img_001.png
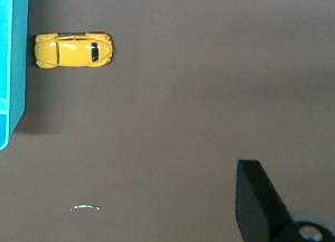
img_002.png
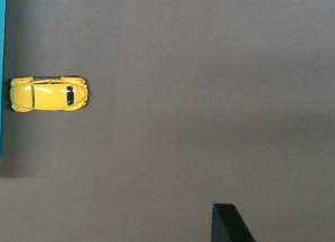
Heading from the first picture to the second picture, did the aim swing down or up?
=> up
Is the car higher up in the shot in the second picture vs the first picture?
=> no
